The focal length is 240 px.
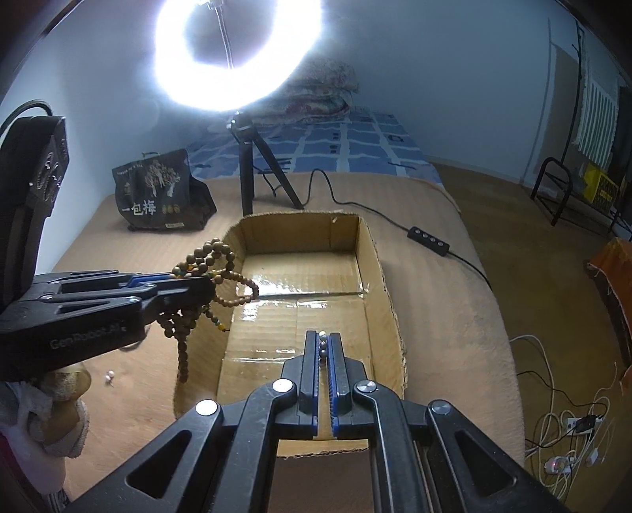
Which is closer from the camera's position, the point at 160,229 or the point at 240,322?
the point at 240,322

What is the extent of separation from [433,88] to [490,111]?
1.443 feet

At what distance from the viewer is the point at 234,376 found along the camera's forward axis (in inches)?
8.52

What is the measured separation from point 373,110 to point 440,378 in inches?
61.19

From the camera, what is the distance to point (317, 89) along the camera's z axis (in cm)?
81.5

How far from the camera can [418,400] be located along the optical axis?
0.658ft

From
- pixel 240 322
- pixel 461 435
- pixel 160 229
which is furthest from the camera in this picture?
pixel 160 229

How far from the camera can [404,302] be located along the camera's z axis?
28.2 centimetres

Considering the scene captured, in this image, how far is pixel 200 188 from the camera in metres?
0.376

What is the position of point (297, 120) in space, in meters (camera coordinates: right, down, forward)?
(-0.093, -0.702, 0.943)

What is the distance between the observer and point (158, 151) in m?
0.747

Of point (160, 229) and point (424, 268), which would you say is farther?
point (160, 229)

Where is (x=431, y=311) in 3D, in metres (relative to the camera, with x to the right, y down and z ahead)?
(0.139, 0.045, 0.271)

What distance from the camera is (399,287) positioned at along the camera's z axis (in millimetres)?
298

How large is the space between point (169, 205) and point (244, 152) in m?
0.178

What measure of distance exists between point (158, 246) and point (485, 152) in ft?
6.353

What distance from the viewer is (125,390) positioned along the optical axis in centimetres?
20.1

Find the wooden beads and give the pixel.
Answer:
(213, 257)
